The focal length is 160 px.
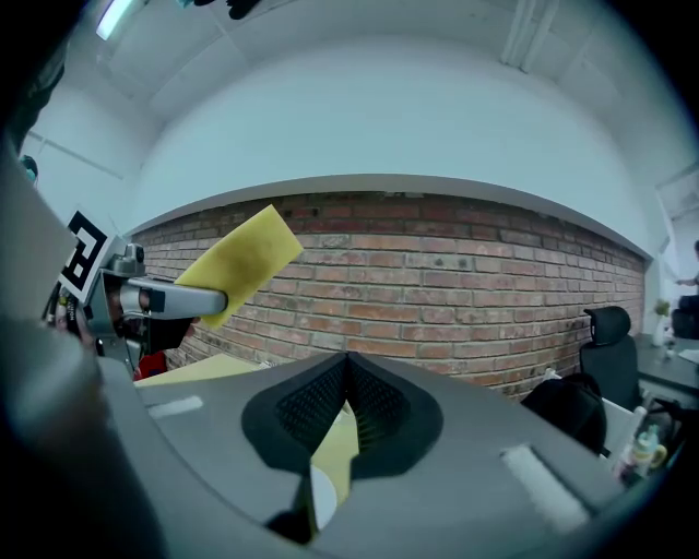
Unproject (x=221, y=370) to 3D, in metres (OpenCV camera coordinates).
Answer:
(-0.473, 0.350, 0.467)

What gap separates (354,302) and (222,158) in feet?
2.857

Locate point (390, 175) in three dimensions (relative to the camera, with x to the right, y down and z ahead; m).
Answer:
(0.116, -0.286, 0.422)

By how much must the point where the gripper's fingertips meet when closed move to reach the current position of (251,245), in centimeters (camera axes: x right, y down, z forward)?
(-9.8, -8.6, 5.5)

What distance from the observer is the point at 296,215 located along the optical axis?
0.604 metres

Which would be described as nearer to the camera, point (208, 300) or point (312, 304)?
point (208, 300)

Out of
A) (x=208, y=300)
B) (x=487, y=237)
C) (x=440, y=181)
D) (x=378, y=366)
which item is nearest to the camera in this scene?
(x=378, y=366)

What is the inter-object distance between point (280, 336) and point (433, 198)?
29.62 inches

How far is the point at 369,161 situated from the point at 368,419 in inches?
21.70

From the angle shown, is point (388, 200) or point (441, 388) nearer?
point (441, 388)

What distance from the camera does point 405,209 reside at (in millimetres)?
536

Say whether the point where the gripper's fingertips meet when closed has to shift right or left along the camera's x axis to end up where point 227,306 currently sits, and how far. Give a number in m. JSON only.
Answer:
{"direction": "left", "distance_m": 0.123}

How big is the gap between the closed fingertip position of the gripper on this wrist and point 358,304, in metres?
0.431

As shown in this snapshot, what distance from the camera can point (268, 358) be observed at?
1.861ft

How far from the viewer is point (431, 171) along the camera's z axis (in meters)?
0.396

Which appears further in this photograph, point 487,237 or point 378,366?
point 487,237

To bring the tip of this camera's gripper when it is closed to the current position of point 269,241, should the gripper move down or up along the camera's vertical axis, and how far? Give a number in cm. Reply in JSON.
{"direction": "up", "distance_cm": 9.1}

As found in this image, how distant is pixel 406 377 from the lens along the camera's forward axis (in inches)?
2.86

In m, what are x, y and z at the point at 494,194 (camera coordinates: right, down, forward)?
(0.474, -0.265, 0.408)

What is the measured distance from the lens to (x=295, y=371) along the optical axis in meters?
0.077

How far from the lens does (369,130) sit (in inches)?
17.34

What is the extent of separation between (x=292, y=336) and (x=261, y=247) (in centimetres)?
48.1

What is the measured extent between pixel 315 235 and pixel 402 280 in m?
0.342

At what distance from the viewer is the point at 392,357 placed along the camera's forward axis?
1.643 feet

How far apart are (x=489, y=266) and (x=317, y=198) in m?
0.678

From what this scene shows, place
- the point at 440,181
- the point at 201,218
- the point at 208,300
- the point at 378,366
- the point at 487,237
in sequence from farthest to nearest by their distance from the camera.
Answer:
the point at 201,218
the point at 487,237
the point at 440,181
the point at 208,300
the point at 378,366

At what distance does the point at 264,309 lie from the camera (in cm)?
58.8
